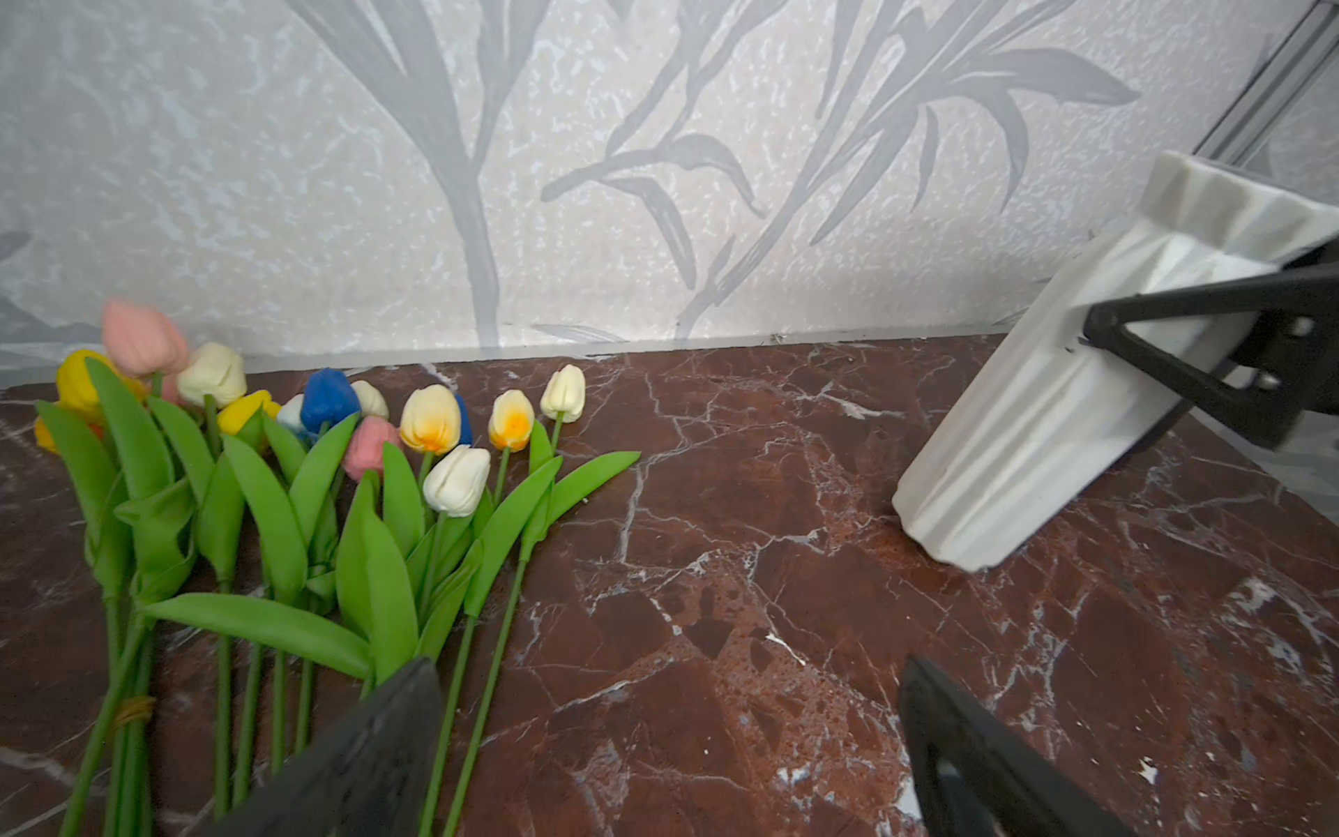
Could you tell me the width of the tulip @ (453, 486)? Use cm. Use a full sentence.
The tulip @ (453, 486) measures 3.2 centimeters across.

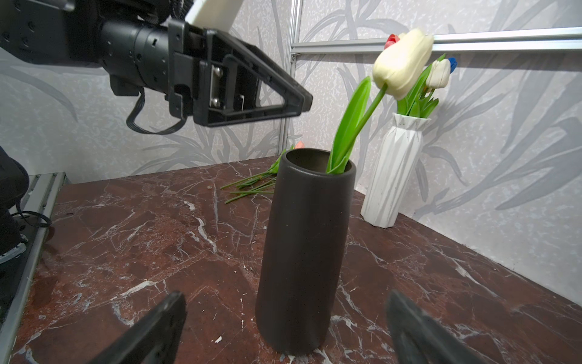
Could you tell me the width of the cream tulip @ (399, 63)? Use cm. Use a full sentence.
The cream tulip @ (399, 63) measures 3.1 centimeters across.

